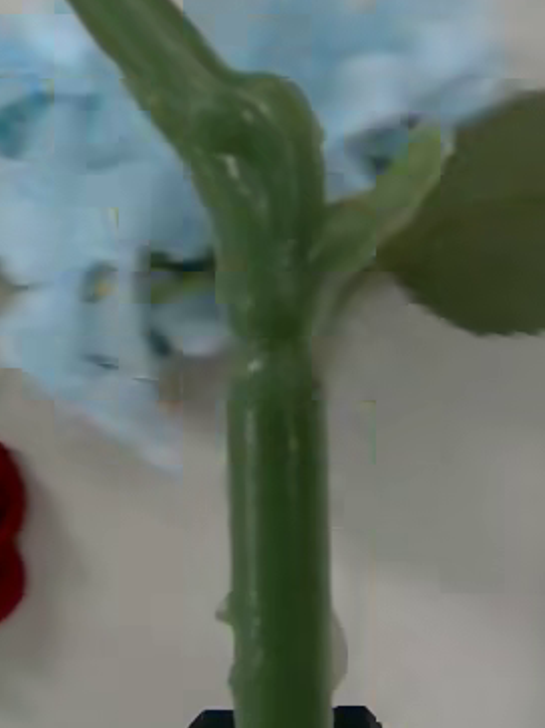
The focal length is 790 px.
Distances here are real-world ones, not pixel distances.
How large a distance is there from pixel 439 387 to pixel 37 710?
203 mm

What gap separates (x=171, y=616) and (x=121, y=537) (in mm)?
35

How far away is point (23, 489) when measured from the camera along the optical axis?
1.052ft

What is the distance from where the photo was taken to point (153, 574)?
0.283 meters

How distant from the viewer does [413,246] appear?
9.43 inches

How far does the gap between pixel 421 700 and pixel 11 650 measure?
0.172 meters

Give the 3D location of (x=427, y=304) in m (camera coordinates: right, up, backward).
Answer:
(0.046, 0.018, -0.238)

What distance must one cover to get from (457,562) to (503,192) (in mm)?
107

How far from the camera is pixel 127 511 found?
0.956ft

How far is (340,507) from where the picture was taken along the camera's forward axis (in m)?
0.248

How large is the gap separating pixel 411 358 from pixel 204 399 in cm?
7.7

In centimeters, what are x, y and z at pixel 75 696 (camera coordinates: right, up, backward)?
(-7.4, -12.4, -29.7)

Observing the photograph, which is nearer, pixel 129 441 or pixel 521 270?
pixel 521 270

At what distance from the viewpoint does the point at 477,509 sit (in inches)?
8.87

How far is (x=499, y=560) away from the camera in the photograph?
8.71 inches

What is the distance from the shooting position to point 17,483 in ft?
1.047

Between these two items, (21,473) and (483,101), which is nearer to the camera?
(483,101)

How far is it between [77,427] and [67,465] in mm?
16

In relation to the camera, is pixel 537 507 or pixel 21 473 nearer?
pixel 537 507

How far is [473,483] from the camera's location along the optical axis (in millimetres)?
227

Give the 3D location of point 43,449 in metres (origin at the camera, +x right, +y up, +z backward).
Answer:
(-0.092, -0.034, -0.316)
